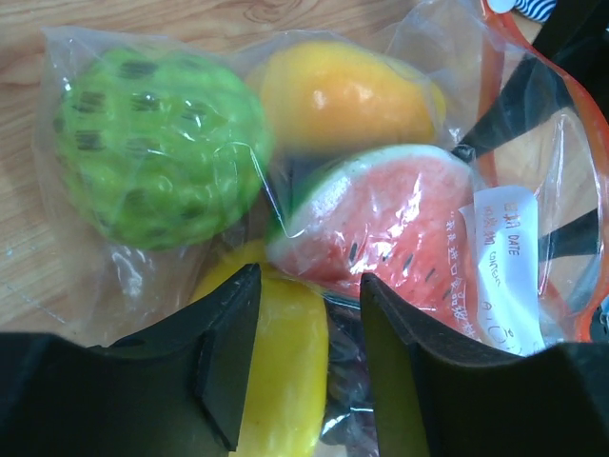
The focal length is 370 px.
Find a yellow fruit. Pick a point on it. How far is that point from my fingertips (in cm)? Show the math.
Where the fingertips would meet: pixel (308, 278), depth ≈ 14.9 cm
Yellow fruit: pixel (335, 95), depth ≈ 16.9 cm
Forward = object depth − fingertip depth = 16.9 − 14.9 = 2.0 cm
Right of the fingertips ≈ 1.2 cm
Down from the fingertips ≈ -8.0 cm
Total distance = √(forward² + right² + down²) = √(2.0² + 1.2² + (-8.0)²) = 8.3 cm
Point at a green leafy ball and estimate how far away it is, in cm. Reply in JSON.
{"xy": [164, 138], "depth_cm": 12.1}
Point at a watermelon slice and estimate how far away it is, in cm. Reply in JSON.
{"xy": [379, 213], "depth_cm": 14.9}
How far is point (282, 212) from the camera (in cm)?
13.7
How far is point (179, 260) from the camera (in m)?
0.182
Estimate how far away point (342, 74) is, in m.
0.171
